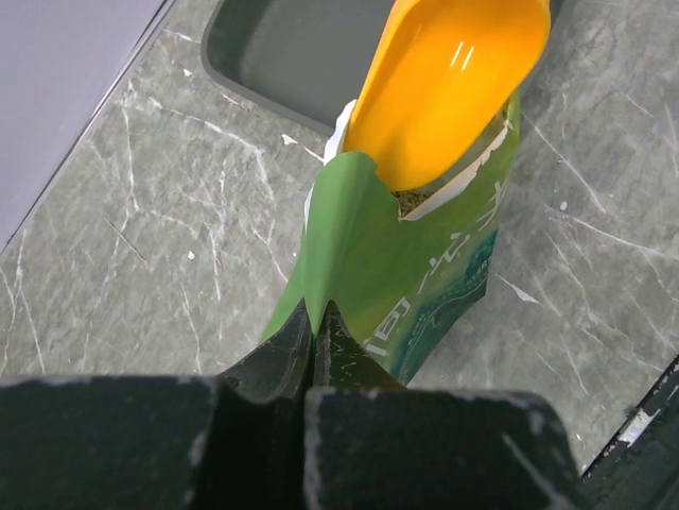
### depth from camera for the surface at (577, 205)
No need to be exact. Spell it out.
three hundred sixty-five millimetres

### Depth of the surface at (524, 355) from the viewer? No need to be exact. Spell it out.
three hundred fifty-six millimetres

### From this vantage point, how far off is the surface at (320, 218)? No need to be exact. Spell it out.
one hundred thirty millimetres

### What's the range from the camera to the surface at (170, 120)? No need to be exact. Spell it out.
five hundred forty-five millimetres

### Could you work out the distance between the surface at (646, 428) and the surface at (57, 261)? No need to be exact. Spell it out.
six hundred eighty-three millimetres

### what depth is the surface at (57, 261) at
No need to be exact. Spell it out.
five hundred sixty-five millimetres

### is the surface at (646, 428) further away than 700 millimetres from cam
no

